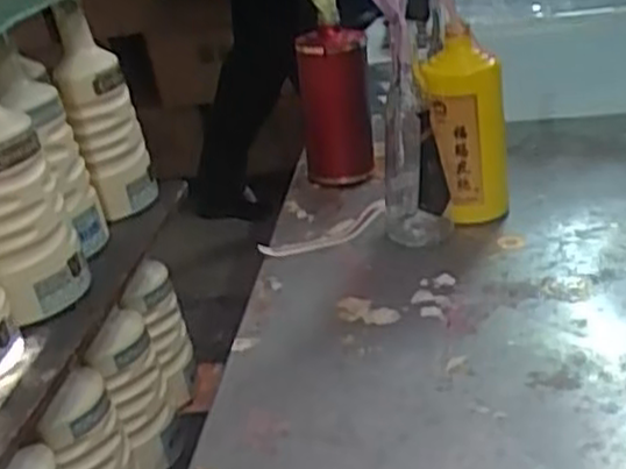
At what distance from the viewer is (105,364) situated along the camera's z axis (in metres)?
0.881

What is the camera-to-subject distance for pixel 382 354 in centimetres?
68.0

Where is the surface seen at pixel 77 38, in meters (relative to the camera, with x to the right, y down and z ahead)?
(-0.228, -0.189, 0.836)

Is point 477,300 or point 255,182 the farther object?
point 255,182

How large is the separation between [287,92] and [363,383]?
1.312 metres

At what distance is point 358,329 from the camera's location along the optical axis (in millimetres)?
720

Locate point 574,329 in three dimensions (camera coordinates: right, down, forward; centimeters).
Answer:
(20.7, 7.6, 68.1)

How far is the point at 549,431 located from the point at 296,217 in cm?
42.9

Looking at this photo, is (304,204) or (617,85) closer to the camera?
(304,204)

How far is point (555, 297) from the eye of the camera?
737 millimetres

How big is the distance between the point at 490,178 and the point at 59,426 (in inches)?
18.41

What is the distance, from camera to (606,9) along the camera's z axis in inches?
37.78

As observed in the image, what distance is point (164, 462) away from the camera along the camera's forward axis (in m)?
0.954

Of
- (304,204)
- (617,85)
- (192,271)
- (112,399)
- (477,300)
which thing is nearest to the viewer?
(477,300)

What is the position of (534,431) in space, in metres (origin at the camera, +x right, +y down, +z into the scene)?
(0.149, 0.132, 0.579)

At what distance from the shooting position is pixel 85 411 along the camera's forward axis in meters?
0.823

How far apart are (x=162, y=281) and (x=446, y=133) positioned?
0.405 m

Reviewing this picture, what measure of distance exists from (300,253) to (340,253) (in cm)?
3.9

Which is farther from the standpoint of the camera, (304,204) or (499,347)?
(304,204)

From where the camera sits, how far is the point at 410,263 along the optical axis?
81.4 centimetres

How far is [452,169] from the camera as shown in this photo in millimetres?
843

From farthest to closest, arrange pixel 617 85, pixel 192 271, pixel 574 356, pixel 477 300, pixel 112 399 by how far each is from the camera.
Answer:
pixel 192 271 > pixel 617 85 > pixel 112 399 > pixel 477 300 > pixel 574 356

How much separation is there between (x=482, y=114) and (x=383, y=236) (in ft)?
0.543
